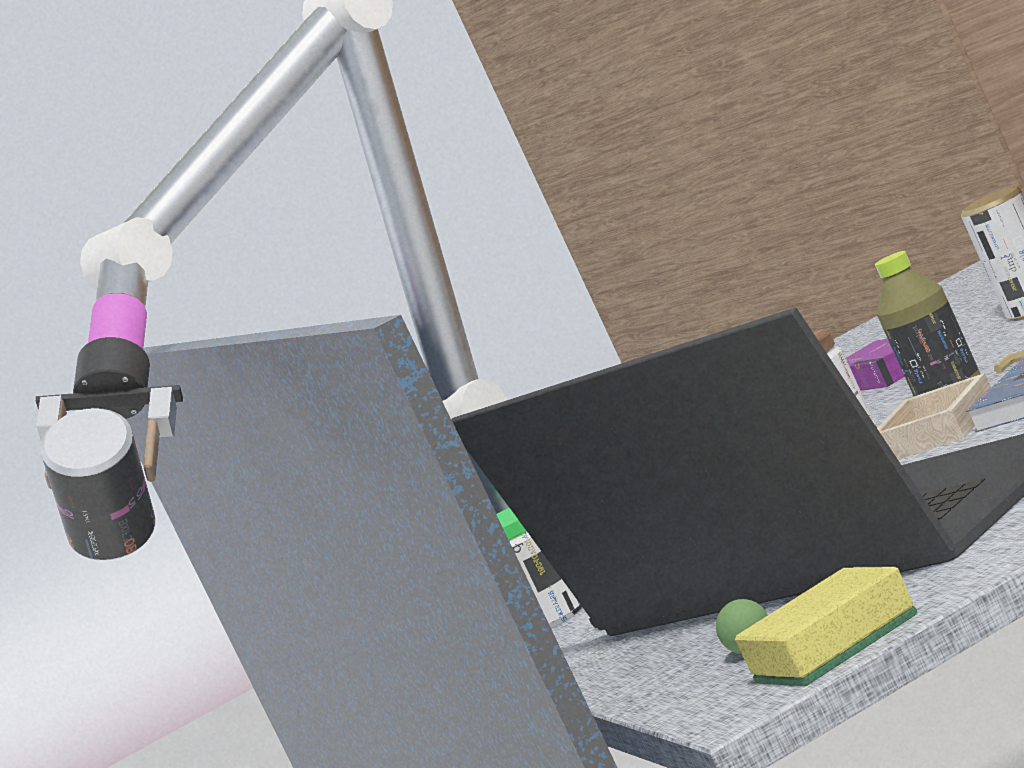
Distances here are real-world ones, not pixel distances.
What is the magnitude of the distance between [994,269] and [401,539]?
3.148ft

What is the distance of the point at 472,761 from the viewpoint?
1.964 m

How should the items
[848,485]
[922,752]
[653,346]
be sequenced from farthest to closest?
[653,346], [922,752], [848,485]

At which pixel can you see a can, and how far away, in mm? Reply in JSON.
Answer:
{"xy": [98, 484], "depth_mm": 2051}

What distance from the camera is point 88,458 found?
2.048 m

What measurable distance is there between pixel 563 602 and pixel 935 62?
3.934m

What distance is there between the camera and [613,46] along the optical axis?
6.825 metres

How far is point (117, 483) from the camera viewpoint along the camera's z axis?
6.760 feet

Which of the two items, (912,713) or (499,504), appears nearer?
(499,504)

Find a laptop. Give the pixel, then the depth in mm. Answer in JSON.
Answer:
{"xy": [725, 478], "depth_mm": 1943}

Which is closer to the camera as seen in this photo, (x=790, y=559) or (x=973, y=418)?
(x=790, y=559)

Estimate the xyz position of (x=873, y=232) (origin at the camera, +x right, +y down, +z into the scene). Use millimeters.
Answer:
(889, -373, 6367)

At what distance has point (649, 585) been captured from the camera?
205.9cm

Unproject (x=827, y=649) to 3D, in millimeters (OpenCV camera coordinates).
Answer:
(215, 181, 1761)

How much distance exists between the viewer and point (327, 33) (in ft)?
7.690

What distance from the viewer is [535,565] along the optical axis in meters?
2.232

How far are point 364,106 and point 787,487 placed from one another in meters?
0.642

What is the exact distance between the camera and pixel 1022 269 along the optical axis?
256.6cm

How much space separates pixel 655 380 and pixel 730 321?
507.1cm
